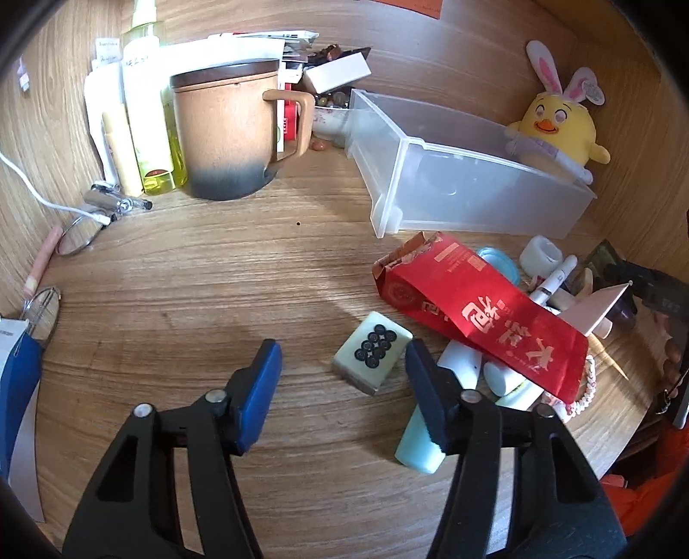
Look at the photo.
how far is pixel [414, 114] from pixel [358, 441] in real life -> 31.5 cm
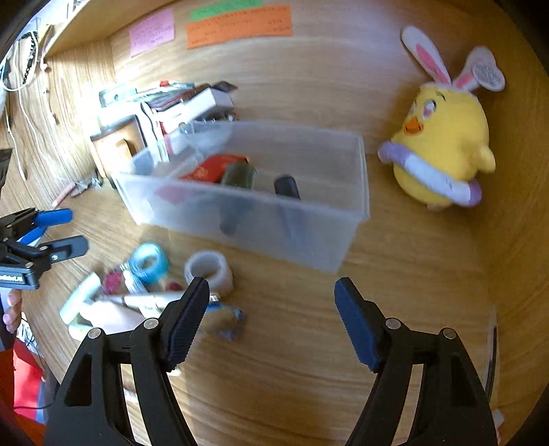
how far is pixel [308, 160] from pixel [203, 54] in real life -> 30.4 cm
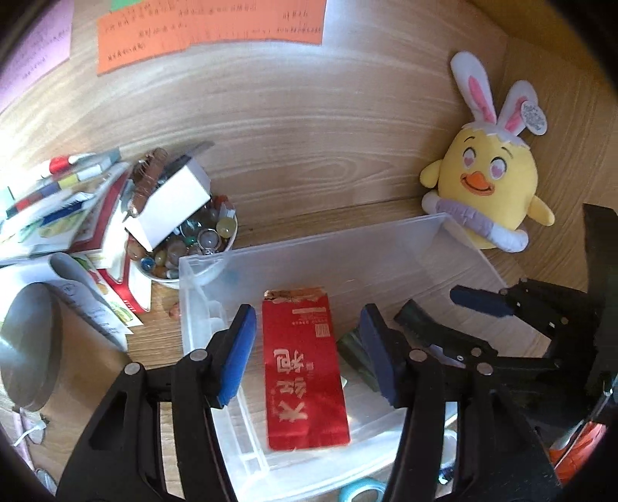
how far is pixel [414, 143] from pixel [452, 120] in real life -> 8.3 cm
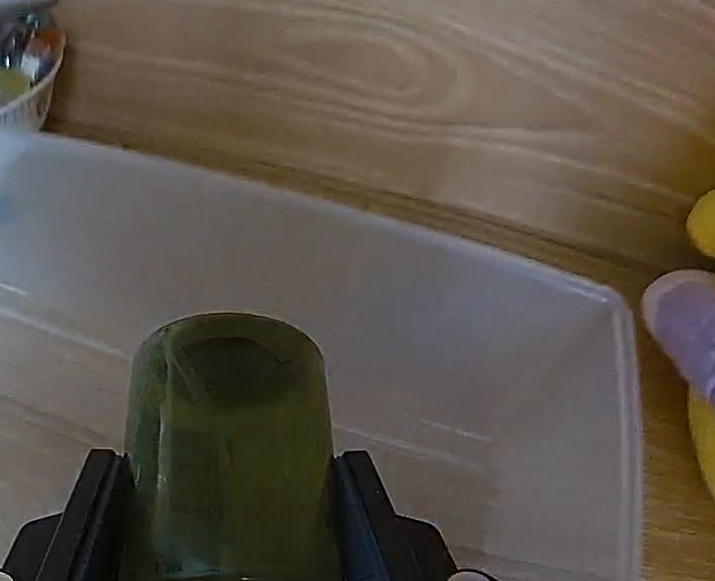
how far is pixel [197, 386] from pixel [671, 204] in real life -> 23.9 cm
